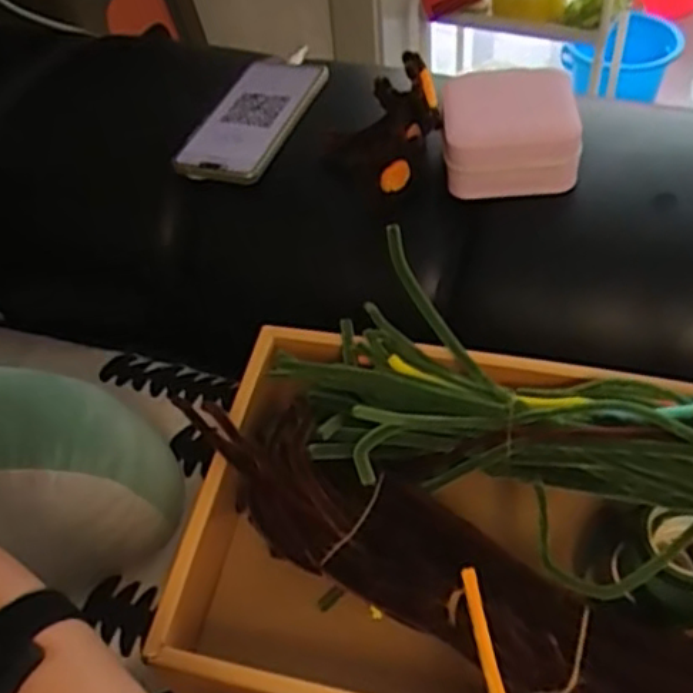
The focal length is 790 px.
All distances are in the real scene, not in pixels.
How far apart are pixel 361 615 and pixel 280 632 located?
0.051 m

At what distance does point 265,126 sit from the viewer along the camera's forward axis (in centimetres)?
65.9

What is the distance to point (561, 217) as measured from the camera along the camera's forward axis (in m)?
0.608

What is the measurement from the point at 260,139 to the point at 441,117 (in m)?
0.151

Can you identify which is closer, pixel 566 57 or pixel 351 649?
pixel 351 649

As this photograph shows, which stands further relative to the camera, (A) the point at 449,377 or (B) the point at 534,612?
(A) the point at 449,377

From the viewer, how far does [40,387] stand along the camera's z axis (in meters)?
0.507

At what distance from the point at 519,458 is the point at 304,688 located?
183mm

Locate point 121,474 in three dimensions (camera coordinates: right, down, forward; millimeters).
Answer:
(-150, 85, 530)

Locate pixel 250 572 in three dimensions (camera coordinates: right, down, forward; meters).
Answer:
(-0.061, 0.144, 0.506)

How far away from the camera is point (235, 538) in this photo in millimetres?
519

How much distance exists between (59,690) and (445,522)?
230 mm

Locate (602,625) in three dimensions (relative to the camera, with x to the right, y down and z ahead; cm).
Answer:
(13.1, 14.3, 40.6)

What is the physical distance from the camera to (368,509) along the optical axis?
1.521 feet

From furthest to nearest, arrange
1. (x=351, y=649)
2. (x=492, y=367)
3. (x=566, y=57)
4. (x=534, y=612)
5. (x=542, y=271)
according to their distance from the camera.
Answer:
(x=566, y=57) → (x=542, y=271) → (x=492, y=367) → (x=351, y=649) → (x=534, y=612)

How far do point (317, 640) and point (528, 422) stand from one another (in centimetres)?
18.3

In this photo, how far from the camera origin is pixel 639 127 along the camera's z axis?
25.54 inches

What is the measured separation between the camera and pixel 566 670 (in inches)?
15.21

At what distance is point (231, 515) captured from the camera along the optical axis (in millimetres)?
521

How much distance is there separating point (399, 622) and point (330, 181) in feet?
1.130

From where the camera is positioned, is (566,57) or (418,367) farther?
(566,57)

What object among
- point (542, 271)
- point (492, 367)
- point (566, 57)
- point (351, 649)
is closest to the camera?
point (351, 649)

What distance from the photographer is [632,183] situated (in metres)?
0.589
